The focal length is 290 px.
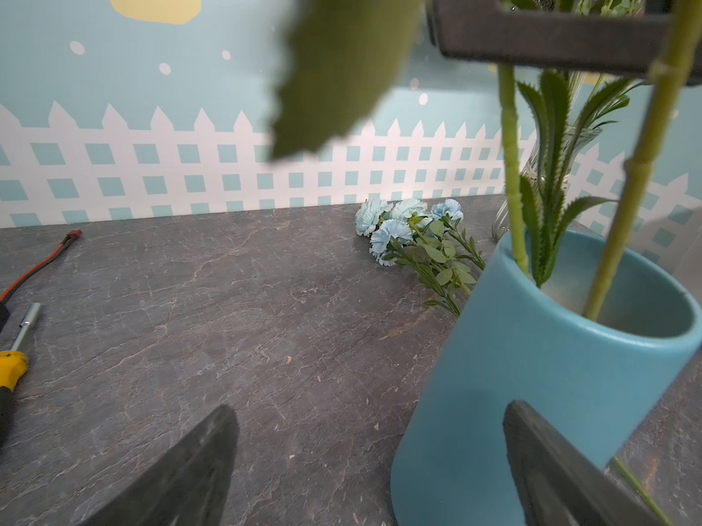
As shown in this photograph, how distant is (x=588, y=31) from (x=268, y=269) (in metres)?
0.42

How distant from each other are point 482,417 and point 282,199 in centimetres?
56.5

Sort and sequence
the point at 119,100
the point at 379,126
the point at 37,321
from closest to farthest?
the point at 37,321
the point at 119,100
the point at 379,126

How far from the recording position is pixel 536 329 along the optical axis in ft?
0.32

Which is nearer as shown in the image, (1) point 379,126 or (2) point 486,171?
(1) point 379,126

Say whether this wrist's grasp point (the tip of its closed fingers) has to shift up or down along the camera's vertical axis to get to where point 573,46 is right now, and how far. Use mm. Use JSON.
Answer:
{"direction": "up", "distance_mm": 94}

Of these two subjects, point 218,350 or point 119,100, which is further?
point 119,100

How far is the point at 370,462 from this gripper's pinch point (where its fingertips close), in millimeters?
191

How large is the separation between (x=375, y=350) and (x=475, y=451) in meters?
0.21

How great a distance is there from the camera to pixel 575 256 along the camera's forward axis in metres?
0.13

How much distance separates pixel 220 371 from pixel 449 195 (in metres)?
0.67

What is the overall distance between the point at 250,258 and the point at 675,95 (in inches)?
17.86

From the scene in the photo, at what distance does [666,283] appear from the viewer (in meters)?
0.11

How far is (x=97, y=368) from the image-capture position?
0.30 meters

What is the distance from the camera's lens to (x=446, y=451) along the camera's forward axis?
0.15 m

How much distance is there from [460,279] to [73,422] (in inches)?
17.20

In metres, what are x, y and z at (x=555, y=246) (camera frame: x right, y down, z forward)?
(0.093, -0.007, 0.127)

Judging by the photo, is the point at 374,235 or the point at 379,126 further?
the point at 379,126

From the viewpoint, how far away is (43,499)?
0.736ft

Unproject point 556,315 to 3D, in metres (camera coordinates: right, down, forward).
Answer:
(0.067, 0.016, 0.092)

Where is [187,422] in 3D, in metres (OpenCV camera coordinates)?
(-0.141, 0.129, 0.268)

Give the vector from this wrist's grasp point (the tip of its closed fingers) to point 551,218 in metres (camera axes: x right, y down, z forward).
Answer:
(0.082, -0.067, 0.027)

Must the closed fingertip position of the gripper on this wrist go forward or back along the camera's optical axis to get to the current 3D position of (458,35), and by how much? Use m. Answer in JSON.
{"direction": "back", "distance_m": 0.026}

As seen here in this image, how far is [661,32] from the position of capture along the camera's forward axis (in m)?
0.06

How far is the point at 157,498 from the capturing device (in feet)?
0.22

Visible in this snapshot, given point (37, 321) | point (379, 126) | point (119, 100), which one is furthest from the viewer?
point (379, 126)

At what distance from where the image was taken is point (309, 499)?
23.0 cm
